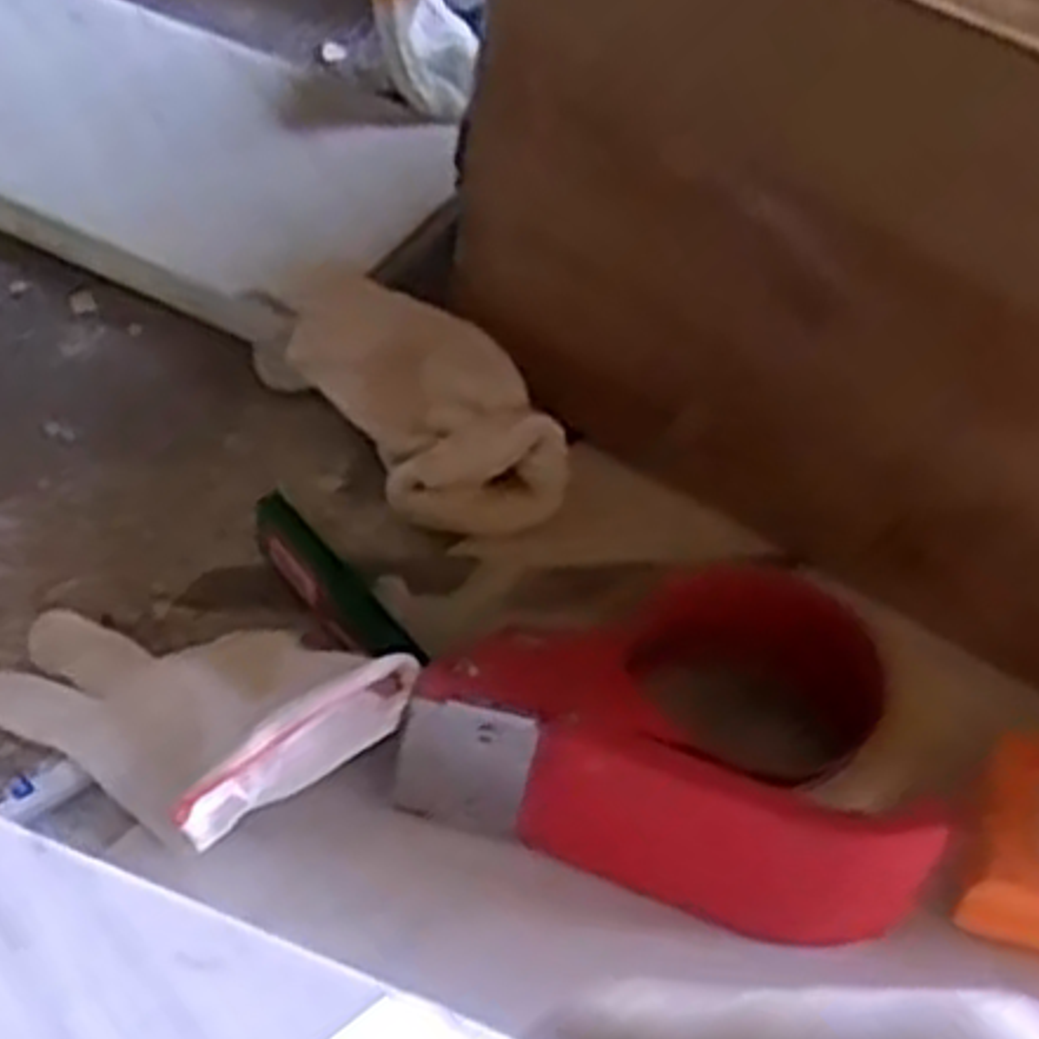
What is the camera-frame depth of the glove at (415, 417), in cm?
57.5
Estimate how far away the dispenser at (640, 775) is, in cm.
46.9
